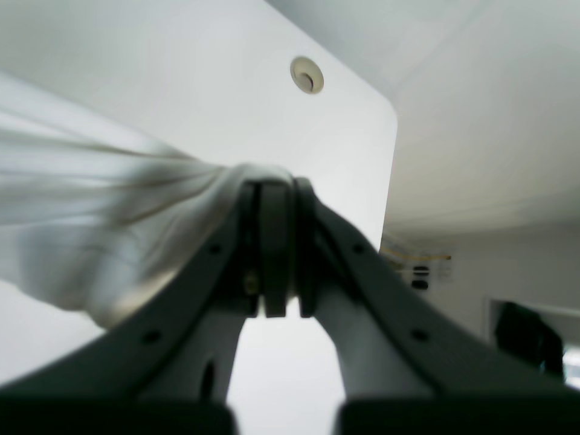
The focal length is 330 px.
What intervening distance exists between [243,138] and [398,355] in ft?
1.380

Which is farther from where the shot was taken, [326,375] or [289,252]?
[326,375]

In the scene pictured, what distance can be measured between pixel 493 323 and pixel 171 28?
1.435m

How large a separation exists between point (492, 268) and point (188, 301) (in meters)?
1.508

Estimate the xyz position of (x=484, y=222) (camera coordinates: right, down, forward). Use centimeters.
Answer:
(70.1, 1.7, 119.8)

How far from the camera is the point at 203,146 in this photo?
414mm

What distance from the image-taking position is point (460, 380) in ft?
0.159

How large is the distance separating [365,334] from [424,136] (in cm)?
87.4

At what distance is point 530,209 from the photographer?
1049 millimetres

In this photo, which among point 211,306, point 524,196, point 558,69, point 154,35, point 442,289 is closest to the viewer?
point 211,306

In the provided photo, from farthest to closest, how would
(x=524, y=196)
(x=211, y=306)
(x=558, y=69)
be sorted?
(x=524, y=196), (x=558, y=69), (x=211, y=306)

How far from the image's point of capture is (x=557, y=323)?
119.5cm

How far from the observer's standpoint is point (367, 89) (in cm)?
60.6

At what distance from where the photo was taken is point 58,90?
336 millimetres

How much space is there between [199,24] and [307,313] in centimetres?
45.7

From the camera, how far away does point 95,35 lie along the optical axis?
364mm

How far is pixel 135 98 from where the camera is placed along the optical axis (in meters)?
0.378

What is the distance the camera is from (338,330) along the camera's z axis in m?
0.085

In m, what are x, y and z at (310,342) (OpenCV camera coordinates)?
(0.028, 0.172, 0.456)

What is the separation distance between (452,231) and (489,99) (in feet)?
2.472

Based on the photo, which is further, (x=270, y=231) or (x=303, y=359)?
(x=303, y=359)

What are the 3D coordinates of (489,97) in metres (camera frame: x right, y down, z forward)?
(0.414, -0.249, 0.690)

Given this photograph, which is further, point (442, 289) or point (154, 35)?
point (442, 289)
